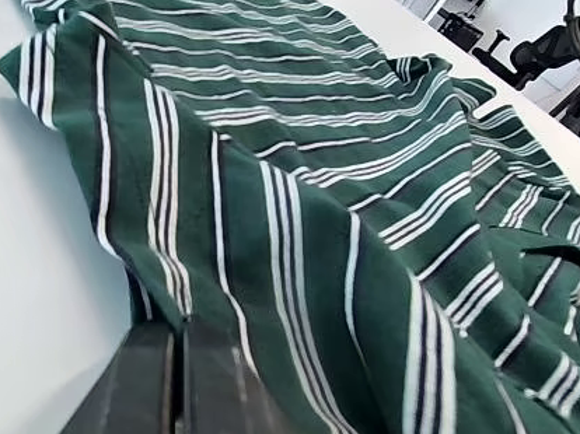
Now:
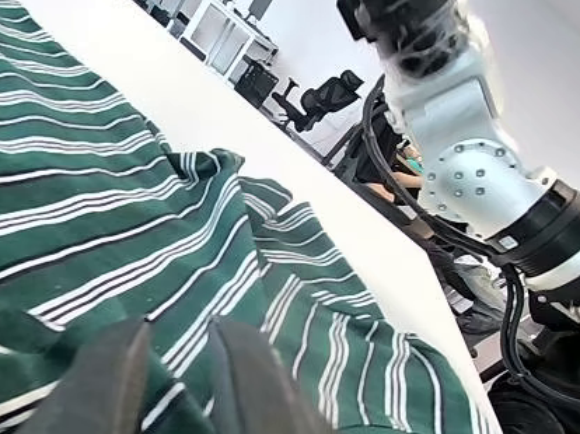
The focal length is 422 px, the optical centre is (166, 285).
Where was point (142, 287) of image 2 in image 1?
[374, 132]
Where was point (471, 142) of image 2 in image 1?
out of view
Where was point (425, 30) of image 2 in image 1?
out of view
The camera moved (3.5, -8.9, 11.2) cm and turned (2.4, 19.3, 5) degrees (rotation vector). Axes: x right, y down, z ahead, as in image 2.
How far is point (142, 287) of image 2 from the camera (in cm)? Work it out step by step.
Same point in image 1: (374, 132)
Lens distortion: small
Corrected for the turn = (374, 132) rotated by (-2.4, -19.3, -5) degrees = (204, 155)
Shift in y = 155 - 287 = -132 px
Pixels from centre = 155 - 285 = -130 px
Depth = (focal length * move down - pixels from centre * move ahead) / shift = (422 * (-8.9) - (-130) * 11.2) / (-132) = (-3755.8 - (-1456)) / (-132) = -2299.8 / (-132) = 17.4 cm
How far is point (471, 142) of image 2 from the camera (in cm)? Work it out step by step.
Same point in image 1: out of view, so can't triangulate
Depth: about 27.1 cm
